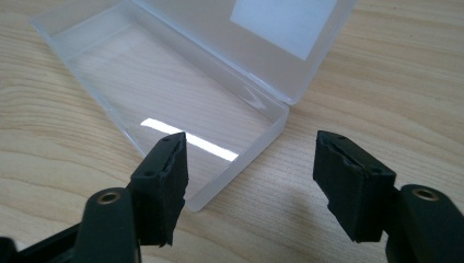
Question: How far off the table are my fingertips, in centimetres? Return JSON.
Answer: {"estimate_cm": 2.2}

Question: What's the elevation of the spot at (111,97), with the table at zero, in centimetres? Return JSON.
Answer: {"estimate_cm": 0.0}

